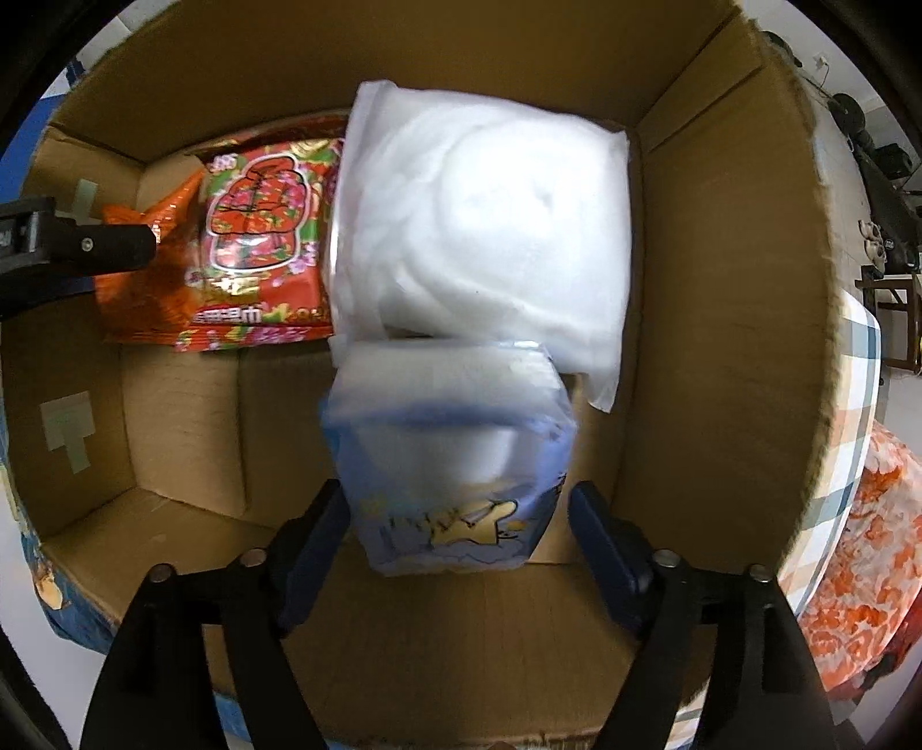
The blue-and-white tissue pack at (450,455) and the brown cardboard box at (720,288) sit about 10.5 cm from each other.
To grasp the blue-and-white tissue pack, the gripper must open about 6.7 cm.
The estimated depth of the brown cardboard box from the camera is 9.3 cm.
